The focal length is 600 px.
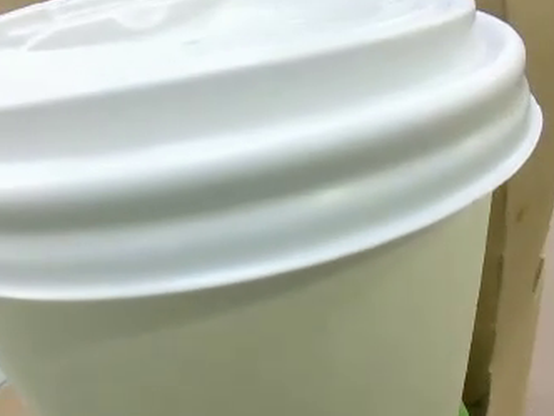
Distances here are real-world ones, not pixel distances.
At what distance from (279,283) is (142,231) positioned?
14 mm

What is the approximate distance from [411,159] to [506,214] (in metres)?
0.107

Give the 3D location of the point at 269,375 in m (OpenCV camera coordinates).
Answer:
(-0.001, 0.017, 0.061)

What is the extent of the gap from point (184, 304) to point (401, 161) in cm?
2.4

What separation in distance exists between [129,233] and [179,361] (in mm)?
16

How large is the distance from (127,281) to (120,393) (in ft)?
0.057

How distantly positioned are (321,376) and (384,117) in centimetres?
2.8

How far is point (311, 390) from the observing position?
6.4 centimetres

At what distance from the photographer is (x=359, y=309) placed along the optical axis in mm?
61

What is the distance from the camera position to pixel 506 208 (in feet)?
0.493

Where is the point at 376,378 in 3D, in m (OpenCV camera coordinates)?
(0.012, 0.019, 0.067)

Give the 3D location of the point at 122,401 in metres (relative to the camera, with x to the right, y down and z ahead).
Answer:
(-0.017, 0.021, 0.063)

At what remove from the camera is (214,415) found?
0.209ft

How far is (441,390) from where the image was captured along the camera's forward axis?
3.11 inches

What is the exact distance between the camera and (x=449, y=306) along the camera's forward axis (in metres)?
0.071

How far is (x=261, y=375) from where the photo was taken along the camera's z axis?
61 millimetres

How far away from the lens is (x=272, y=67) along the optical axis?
2.03 inches

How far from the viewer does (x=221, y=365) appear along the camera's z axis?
0.060 metres
